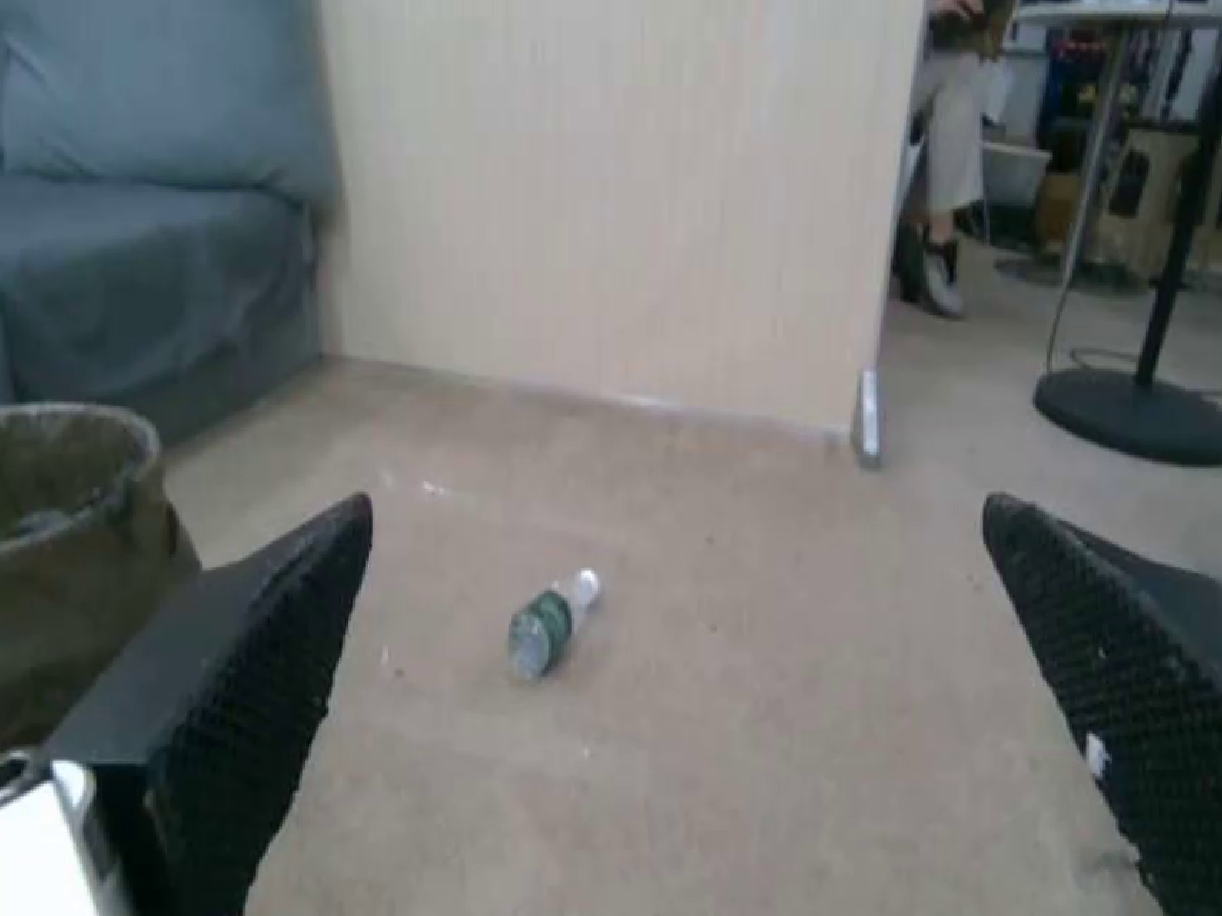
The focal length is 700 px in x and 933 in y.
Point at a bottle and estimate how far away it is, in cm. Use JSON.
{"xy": [544, 626], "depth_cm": 81.7}
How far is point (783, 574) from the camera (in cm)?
104.0
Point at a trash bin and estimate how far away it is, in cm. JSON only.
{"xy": [57, 543], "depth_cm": 49.5}
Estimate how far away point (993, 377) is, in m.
1.863
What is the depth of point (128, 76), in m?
1.360
